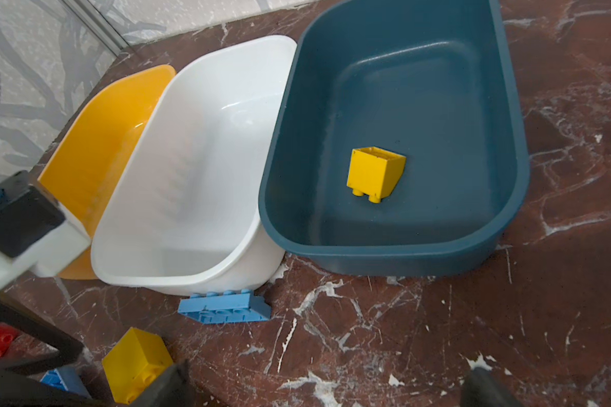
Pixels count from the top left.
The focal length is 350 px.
> Which side of the image centre is crowded by the teal tub seen at 399,258, left or right? Format: JSON
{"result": "right"}
> If fog creeps into the image from the bottom edge, which of the blue brick seen at 224,308 or the single yellow brick seen at 375,172 is swallowed first? Format: JSON
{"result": "the blue brick"}
> If the items were listed from top to bottom as they appear in the image, would the single yellow brick seen at 375,172 come before the blue brick seen at 224,308? Format: JSON
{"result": "yes"}
> An instruction says 'move ___ from the blue brick seen at 224,308 to reach the single yellow brick seen at 375,172' in the camera's view. Which word would make it wrong, left or right? Format: JSON
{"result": "left"}
> If the single yellow brick seen at 375,172 slid a bit rightward in the camera's view, would the room between it and the gripper become smaller or larger? Format: JSON
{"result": "larger"}
